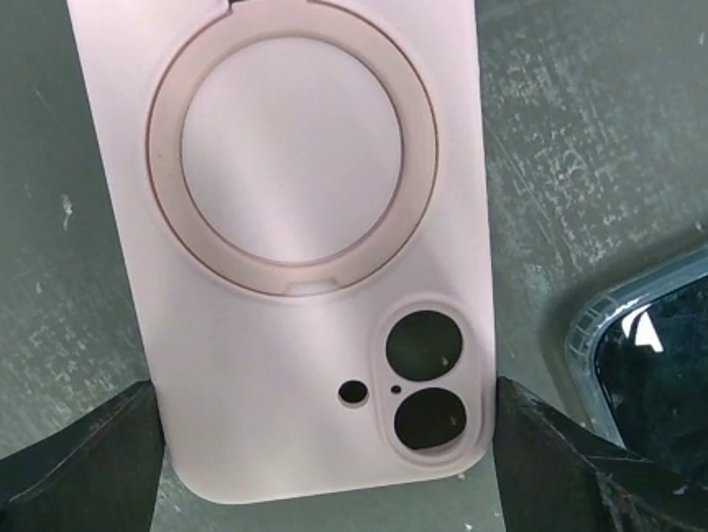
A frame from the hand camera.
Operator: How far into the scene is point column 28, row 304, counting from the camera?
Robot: 14.3 centimetres
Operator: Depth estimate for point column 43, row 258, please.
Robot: 14.1 centimetres
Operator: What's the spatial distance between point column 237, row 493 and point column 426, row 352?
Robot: 5.1 centimetres
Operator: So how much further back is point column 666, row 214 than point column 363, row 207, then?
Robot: 2.0 centimetres
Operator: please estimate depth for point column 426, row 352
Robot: 13.1 centimetres
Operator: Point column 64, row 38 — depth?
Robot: 13.2 centimetres
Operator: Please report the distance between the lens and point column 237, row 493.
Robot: 13.4 centimetres
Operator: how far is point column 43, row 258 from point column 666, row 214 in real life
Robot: 13.8 centimetres
